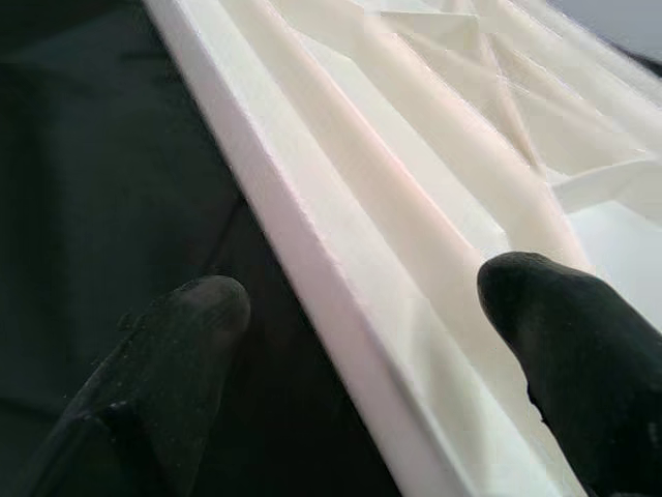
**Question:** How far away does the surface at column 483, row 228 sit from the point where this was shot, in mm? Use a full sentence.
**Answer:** The camera is separated from the surface at column 483, row 228 by 168 mm.

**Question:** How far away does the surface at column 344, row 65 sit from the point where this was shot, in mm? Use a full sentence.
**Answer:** The camera is separated from the surface at column 344, row 65 by 215 mm.

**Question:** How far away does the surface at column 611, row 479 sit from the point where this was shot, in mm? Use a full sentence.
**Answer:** The camera is separated from the surface at column 611, row 479 by 61 mm.

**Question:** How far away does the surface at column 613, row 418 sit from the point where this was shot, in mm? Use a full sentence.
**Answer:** The camera is separated from the surface at column 613, row 418 by 60 mm.

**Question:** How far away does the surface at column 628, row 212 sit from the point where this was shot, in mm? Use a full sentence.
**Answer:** The camera is separated from the surface at column 628, row 212 by 201 mm.

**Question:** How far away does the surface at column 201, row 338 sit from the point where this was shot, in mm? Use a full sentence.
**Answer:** The camera is separated from the surface at column 201, row 338 by 75 mm.

